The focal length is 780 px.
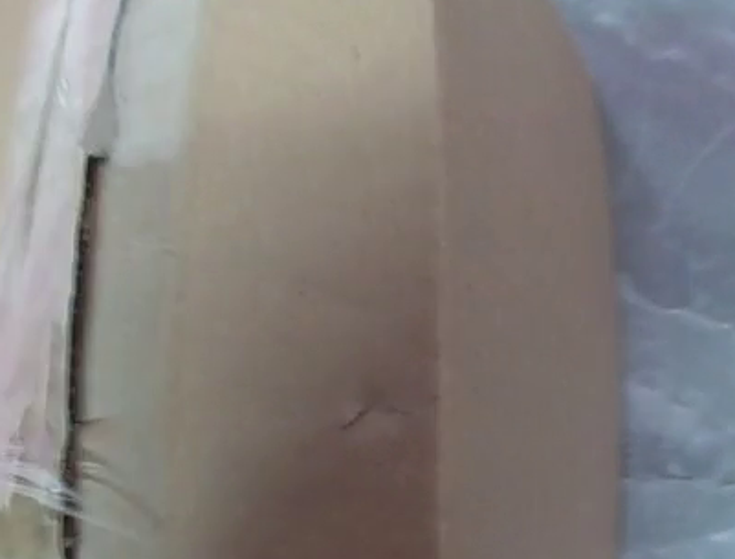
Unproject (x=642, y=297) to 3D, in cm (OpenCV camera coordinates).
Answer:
(8.9, 0.5, 23.9)

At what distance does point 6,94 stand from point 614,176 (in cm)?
19.1

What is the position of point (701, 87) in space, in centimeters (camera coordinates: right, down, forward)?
(11.6, -6.9, 24.3)

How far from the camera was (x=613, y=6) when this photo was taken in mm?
265

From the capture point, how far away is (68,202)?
0.124 metres

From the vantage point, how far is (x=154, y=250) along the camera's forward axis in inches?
4.40

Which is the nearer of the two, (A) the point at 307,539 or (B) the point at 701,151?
(A) the point at 307,539

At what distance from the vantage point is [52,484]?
11.7 cm

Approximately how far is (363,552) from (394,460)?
0.040ft

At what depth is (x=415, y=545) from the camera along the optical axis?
0.087m

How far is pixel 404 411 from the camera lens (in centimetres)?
9.1

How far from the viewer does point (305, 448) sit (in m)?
0.097

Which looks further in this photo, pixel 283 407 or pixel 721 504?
pixel 721 504

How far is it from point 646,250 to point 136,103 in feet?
0.584

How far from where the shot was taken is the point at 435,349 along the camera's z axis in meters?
0.091

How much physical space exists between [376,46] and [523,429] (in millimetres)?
63

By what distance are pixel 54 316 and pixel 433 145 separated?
2.85 inches

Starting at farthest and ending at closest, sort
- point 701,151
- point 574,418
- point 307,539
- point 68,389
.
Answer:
1. point 701,151
2. point 574,418
3. point 68,389
4. point 307,539

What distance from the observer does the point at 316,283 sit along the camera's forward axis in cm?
9.8

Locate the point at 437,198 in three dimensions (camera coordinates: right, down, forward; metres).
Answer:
(0.008, -0.009, 0.090)

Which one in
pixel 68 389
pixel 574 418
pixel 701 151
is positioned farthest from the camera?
pixel 701 151

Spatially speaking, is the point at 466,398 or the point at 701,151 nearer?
the point at 466,398

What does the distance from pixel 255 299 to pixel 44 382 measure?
4.6 cm
